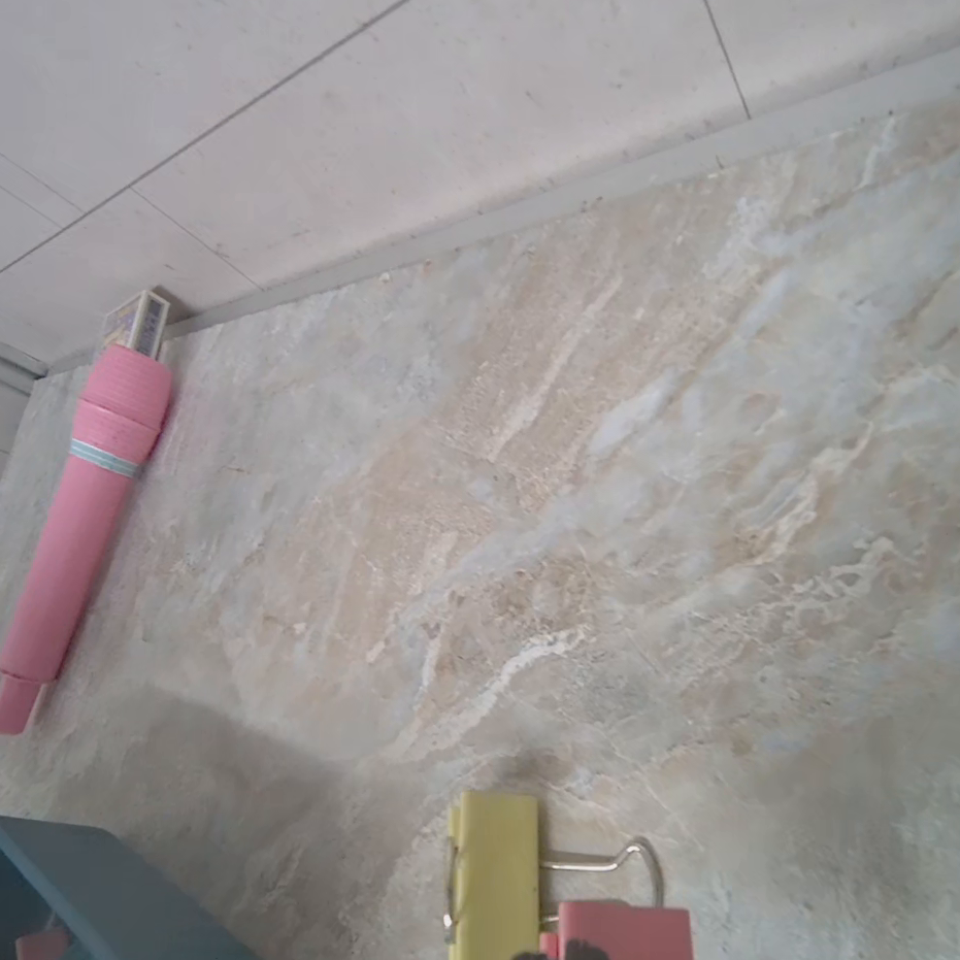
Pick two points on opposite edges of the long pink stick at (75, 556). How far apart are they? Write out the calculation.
Actual size ≈ 23.4 cm
Opposite edges: (21, 731), (140, 353)
Apparent size = √((140 - 21)² + (731 - 353)²) = 396 px
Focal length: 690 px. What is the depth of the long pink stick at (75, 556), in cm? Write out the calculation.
Distance = focal length × actual size / apparent size = 690 × 23.4 / 396 = 40.8 cm
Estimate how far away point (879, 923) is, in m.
0.16
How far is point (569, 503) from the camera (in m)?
0.24
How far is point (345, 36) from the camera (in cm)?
27.9
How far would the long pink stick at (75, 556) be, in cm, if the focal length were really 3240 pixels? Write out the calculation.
Distance = focal length × actual size / apparent size = 3240 × 23.4 / 396 = 191.5 cm
